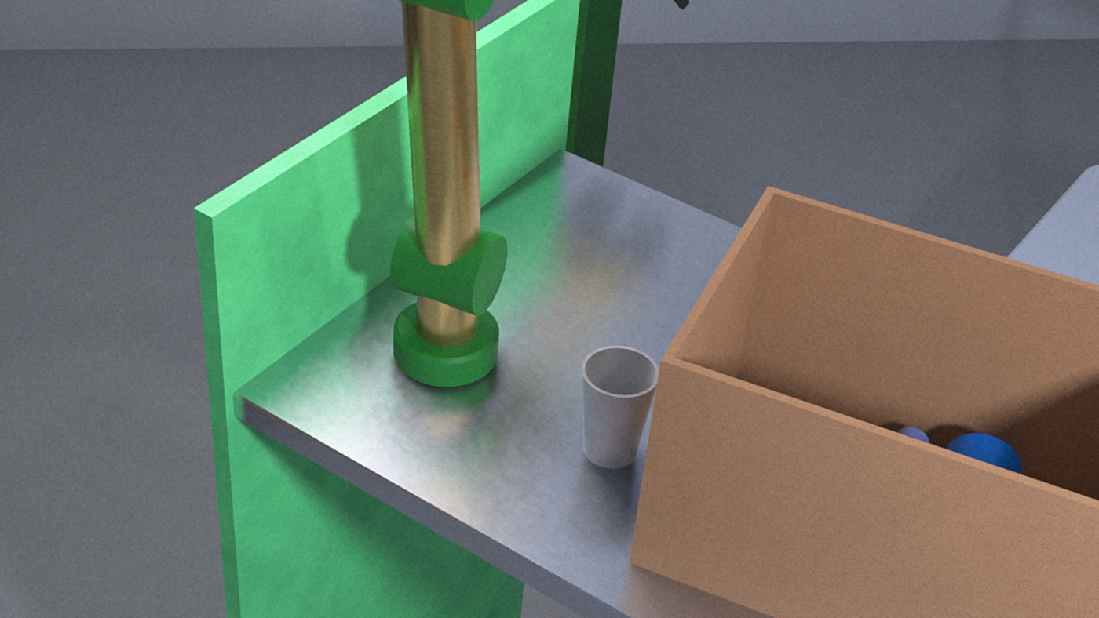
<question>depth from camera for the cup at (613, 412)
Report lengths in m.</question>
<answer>1.35 m.</answer>
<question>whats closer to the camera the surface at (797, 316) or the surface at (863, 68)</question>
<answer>The surface at (797, 316).</answer>
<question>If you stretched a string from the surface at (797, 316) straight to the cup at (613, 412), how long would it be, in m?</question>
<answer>0.20 m.</answer>
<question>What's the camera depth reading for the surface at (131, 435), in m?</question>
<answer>2.70 m.</answer>
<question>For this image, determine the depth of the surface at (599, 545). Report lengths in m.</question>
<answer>1.33 m.</answer>
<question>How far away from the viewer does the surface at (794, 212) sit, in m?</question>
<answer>1.36 m.</answer>
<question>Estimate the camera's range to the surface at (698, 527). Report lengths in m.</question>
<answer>1.26 m.</answer>
